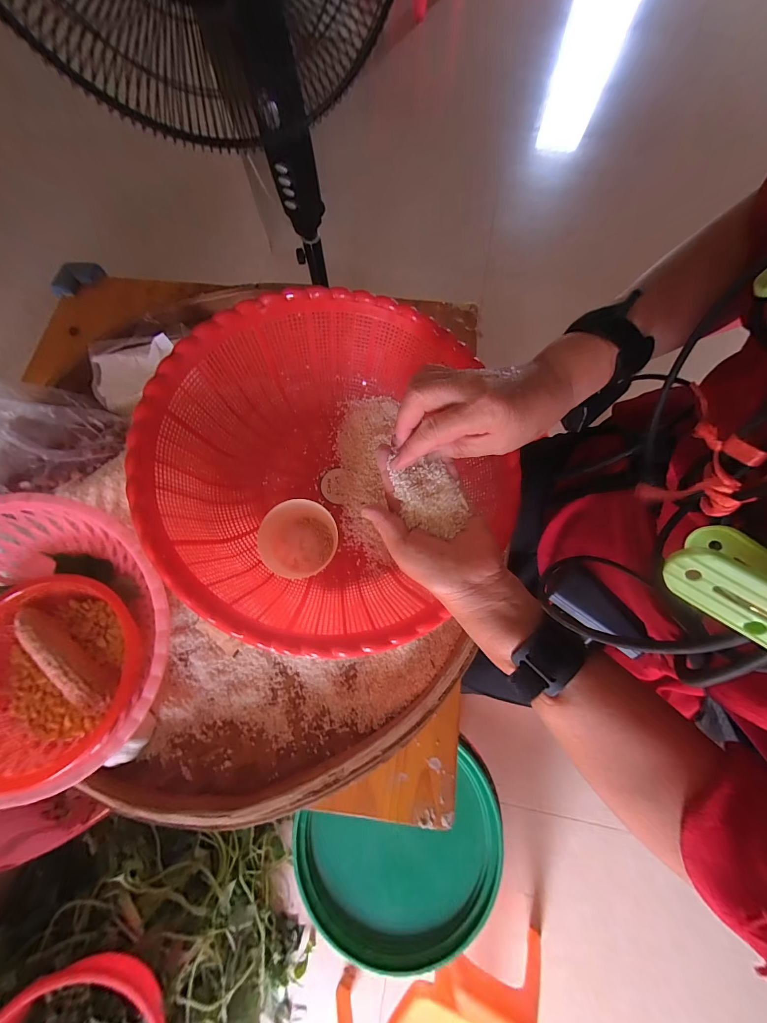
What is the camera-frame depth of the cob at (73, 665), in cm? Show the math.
Edge pixels: (14, 620), (110, 700)
Actual span across the line of sight ~ 12.6 cm
Apparent span = sqrt((110 - 14)**2 + (700 - 620)**2) = 125 px
Focal length ~ 350 px
Depth = focal length * actual span / apparent span = 350 * 12.6 / 125 = 35.3 cm
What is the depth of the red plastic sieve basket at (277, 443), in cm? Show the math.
Edge pixels: (124, 466), (519, 466)
Actual span across the line of sight ~ 42.2 cm
Apparent span = 519 - 124 = 395 px
Depth = focal length * actual span / apparent span = 350 * 42.2 / 395 = 37.4 cm
